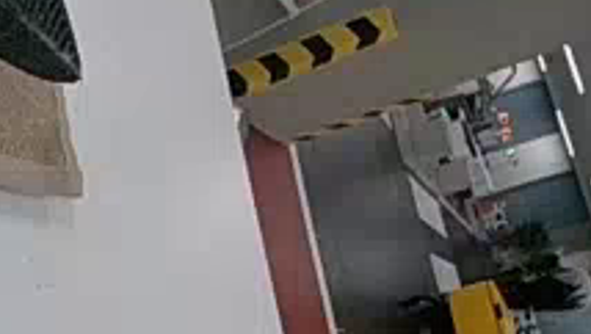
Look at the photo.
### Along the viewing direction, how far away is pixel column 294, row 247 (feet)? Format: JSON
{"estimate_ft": 9.6}

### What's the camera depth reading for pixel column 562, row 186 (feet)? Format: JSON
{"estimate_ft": 43.5}

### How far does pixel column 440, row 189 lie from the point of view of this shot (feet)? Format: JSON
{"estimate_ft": 27.0}

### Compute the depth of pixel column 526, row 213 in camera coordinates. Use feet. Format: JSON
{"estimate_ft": 44.3}

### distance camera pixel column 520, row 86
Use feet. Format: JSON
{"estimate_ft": 42.3}

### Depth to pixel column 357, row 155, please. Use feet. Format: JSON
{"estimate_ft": 15.9}

